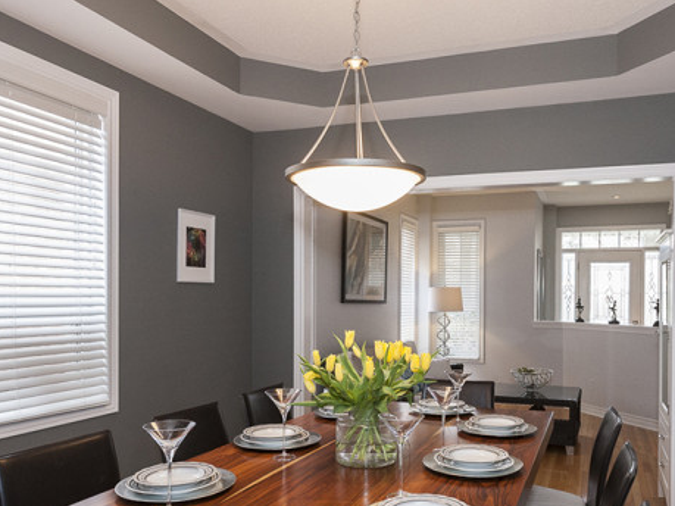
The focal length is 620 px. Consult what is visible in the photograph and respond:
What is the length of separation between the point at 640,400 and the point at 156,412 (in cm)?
507

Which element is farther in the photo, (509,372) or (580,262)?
(580,262)

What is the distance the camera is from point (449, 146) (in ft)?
12.5

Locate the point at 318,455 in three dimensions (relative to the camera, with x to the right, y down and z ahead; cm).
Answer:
(-6, 70, 209)

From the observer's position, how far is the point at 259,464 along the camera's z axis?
199 centimetres

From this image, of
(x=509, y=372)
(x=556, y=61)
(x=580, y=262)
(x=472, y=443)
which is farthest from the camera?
(x=580, y=262)

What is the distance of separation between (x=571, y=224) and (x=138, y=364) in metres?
6.59

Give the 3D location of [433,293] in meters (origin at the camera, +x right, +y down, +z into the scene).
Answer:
(1.08, 0.46, 6.80)

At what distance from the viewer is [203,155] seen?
3.85m

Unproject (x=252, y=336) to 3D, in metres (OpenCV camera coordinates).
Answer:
(-0.56, 0.58, 4.24)

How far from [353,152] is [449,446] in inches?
93.8

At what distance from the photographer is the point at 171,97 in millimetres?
3600

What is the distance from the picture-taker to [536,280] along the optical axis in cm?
702

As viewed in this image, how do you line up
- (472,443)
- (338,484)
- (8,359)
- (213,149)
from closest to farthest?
(338,484), (472,443), (8,359), (213,149)

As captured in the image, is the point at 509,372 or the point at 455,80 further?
the point at 509,372

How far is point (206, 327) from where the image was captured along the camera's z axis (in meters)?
3.79

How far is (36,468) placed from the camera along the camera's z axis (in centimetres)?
182

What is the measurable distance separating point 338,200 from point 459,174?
1.62 m

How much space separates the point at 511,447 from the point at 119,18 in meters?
2.35

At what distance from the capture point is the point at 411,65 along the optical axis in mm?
3580

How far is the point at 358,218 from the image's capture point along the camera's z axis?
523 cm

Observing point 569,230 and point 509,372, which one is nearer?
point 509,372

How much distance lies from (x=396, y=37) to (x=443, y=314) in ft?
14.8
